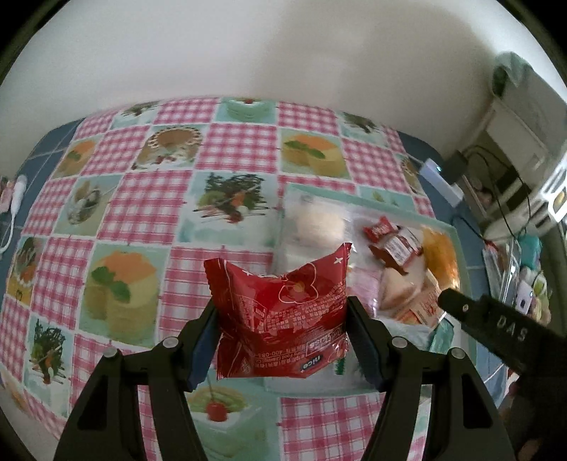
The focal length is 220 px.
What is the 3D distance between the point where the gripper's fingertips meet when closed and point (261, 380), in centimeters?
10.4

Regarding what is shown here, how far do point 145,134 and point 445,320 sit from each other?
55.0 centimetres

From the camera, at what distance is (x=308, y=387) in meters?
0.172

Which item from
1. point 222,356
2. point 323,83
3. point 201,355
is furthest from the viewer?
point 323,83

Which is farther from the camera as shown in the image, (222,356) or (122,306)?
(122,306)

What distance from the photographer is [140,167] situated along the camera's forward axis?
27.2cm

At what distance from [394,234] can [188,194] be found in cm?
27.2

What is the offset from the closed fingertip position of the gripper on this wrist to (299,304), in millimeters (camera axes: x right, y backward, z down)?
(7, 43, -10)

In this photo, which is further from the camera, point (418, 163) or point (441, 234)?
point (418, 163)

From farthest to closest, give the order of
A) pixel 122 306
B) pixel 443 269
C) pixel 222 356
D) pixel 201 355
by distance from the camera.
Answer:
pixel 443 269, pixel 122 306, pixel 222 356, pixel 201 355

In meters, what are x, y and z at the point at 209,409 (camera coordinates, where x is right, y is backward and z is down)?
(-0.067, -0.149, 0.153)

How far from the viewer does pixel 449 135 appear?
0.438 metres

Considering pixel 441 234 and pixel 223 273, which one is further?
pixel 441 234

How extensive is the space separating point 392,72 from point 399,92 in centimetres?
5.6

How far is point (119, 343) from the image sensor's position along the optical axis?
0.526 ft

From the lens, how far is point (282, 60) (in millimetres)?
326

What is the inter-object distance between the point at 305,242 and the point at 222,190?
135 millimetres

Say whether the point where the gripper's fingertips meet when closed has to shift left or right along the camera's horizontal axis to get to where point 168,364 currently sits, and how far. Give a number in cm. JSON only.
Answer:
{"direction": "left", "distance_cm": 3.8}

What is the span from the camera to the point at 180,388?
53 millimetres

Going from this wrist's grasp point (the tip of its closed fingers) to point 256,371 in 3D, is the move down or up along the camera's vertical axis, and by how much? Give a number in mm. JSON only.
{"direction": "down", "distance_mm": 23}

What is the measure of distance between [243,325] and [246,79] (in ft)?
1.556

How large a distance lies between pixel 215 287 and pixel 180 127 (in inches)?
14.09

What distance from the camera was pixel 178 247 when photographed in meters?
0.224

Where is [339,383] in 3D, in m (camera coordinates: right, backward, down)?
(0.056, -0.177, 0.138)

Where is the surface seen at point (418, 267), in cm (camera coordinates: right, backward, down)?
(18.8, -25.9, 3.3)

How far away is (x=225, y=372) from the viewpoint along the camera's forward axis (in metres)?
0.093

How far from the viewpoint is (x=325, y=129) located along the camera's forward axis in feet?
1.214
